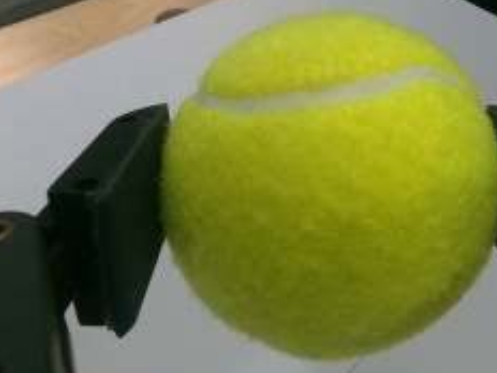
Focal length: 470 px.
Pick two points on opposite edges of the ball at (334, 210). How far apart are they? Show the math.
Physical size: about 6.6 cm
Edges: (334, 13), (334, 359)
Apparent size = 359 - 13 = 346 px
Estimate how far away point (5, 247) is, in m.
0.070
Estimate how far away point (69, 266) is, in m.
0.078
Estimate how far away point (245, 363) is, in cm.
22.4
